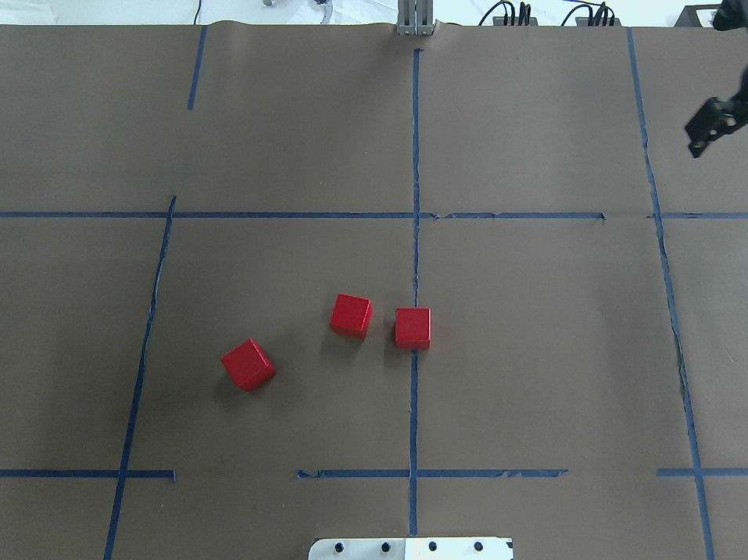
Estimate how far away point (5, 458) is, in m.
0.759
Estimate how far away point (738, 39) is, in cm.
102.9
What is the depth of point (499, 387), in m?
0.799
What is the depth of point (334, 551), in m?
0.708
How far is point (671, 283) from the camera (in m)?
0.857
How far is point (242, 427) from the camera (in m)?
0.777
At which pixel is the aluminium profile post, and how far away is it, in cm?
(415, 18), 99.2 cm
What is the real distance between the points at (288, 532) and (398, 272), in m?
0.397
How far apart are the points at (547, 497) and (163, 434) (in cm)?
54.2
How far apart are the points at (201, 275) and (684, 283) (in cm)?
75.8
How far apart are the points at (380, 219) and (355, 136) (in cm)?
16.8
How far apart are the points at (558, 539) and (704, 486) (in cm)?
21.8
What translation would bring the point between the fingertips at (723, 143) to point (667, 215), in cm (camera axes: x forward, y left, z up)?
17.0, 0.1, -7.6
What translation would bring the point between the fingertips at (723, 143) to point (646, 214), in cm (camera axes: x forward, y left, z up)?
17.1, 3.5, -7.4
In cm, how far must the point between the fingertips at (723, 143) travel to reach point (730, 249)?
22.5
